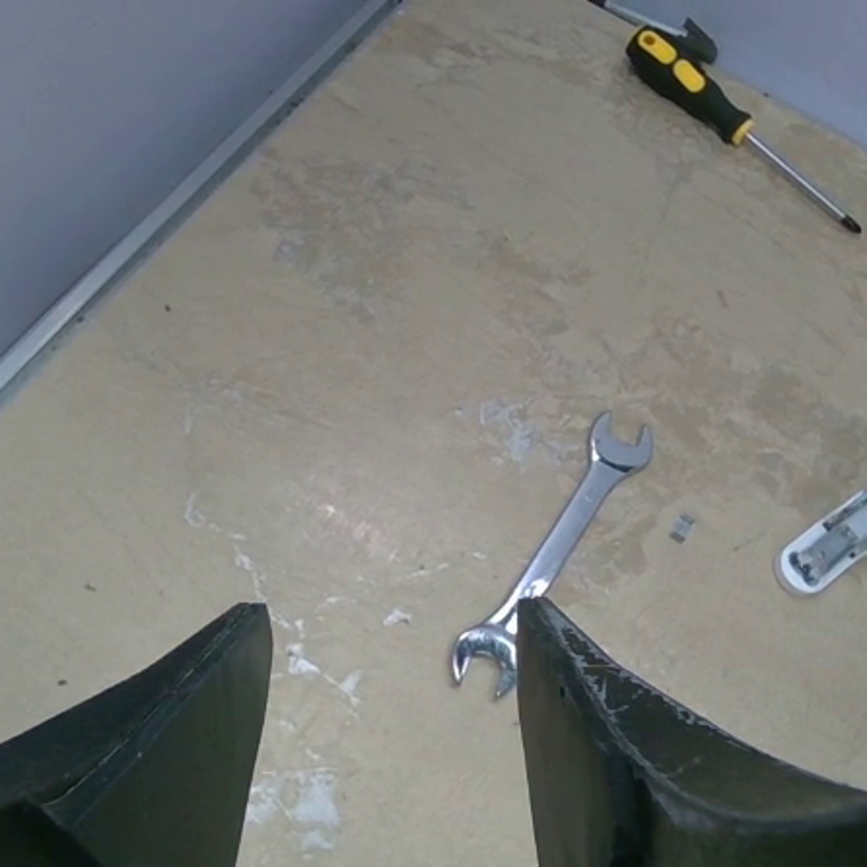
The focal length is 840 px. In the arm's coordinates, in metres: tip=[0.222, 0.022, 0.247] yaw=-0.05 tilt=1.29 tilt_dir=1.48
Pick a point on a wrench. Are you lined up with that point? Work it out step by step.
Wrench: pixel (485, 640)
Spot straight below the gripper: (335, 770)
Gap right in the picture ≈ 0.066 m
Gap up in the picture ≈ 0.058 m
Picture right, in the arm's axes = (cos(yaw), sin(yaw)) = (cos(-0.05), sin(-0.05)) = (0.999, -0.050)
Picture up, in the arm's axes = (-sin(yaw), cos(yaw)) = (0.050, 0.999)
Move = gap right × picture right + gap up × picture up = 0.066 × (0.999, -0.050) + 0.058 × (0.050, 0.999) = (0.069, 0.055) m
Goal = tip + move = (0.222, 0.022) + (0.069, 0.055) = (0.291, 0.077) m
Distance to move = √(0.069² + 0.055²) = 0.088 m
Lined up (within 0.02 m)? 0.088 ≥ 0.02, so no
